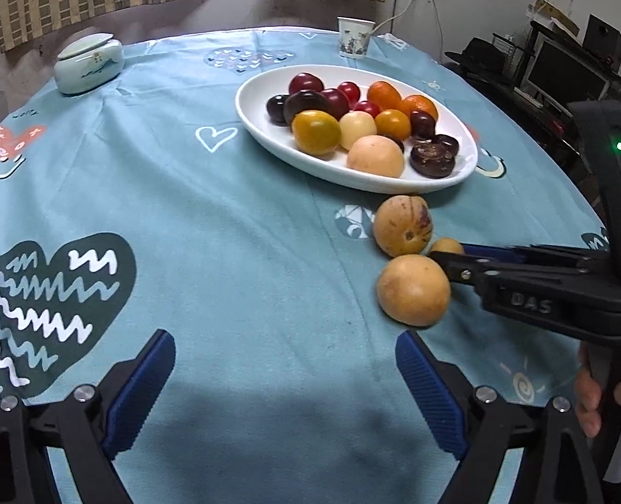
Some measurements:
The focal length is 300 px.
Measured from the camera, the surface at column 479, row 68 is 93.3 centimetres away.
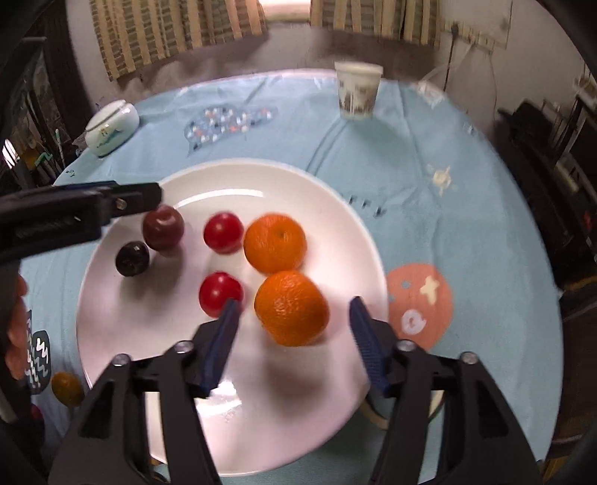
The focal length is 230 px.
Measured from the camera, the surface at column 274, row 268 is 15.2 centimetres away.
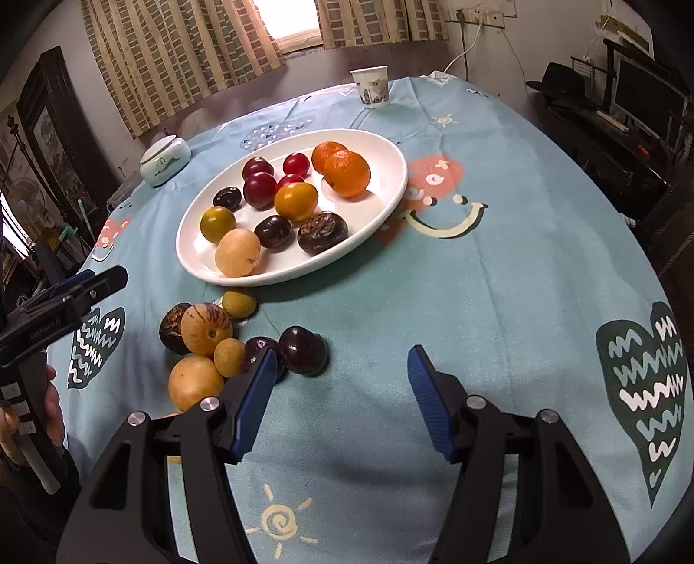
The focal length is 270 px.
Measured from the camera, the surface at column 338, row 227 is 20.1 centimetres away.
